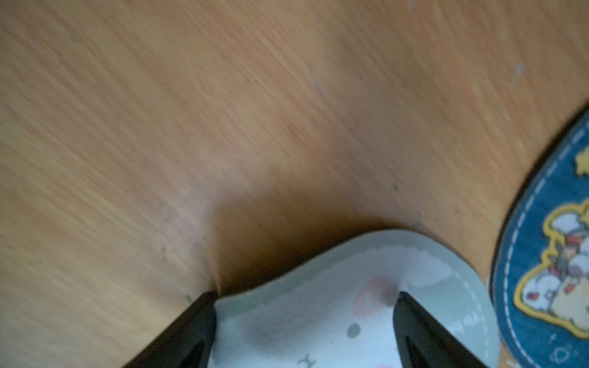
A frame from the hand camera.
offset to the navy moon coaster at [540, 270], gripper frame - 126 mm right, 3 mm up, 13 mm forward.
